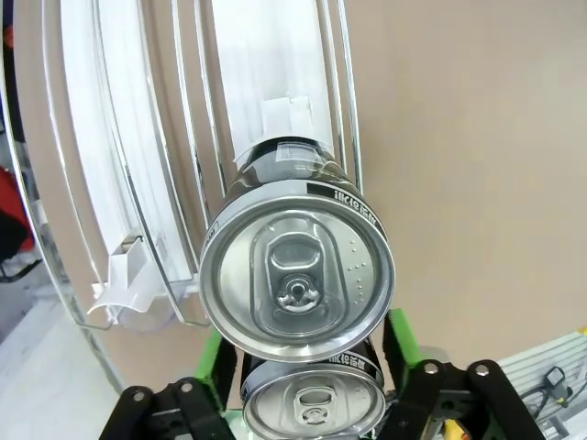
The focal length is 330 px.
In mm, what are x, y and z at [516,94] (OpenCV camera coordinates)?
(175, -103, 207)

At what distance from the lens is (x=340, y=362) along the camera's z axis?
0.324 feet

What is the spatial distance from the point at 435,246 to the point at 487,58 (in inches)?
6.13

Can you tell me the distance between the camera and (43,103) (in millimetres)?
193

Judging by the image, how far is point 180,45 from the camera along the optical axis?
187 mm

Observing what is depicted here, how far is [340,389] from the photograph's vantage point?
101 mm

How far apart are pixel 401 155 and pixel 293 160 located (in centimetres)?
14.2

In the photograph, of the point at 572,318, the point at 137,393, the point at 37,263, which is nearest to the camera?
the point at 137,393

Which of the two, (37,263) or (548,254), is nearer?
(548,254)

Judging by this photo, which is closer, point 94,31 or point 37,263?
point 94,31

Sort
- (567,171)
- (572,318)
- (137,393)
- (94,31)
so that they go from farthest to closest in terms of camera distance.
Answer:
1. (572,318)
2. (567,171)
3. (94,31)
4. (137,393)

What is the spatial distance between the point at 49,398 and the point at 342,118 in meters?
1.525

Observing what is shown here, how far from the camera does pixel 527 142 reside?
0.222 metres

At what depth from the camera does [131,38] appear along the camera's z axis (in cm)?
18.0

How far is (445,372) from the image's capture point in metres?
0.094

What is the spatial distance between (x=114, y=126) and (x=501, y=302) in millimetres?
371

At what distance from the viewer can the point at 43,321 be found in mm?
1173

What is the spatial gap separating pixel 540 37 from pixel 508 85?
0.202ft

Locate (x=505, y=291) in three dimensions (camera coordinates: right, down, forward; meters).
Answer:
(0.208, 0.064, 0.277)

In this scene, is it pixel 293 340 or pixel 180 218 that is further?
pixel 180 218

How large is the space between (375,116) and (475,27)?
0.109 meters

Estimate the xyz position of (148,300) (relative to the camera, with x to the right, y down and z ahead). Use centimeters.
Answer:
(-9.0, 4.6, 19.0)

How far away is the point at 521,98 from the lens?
0.208m
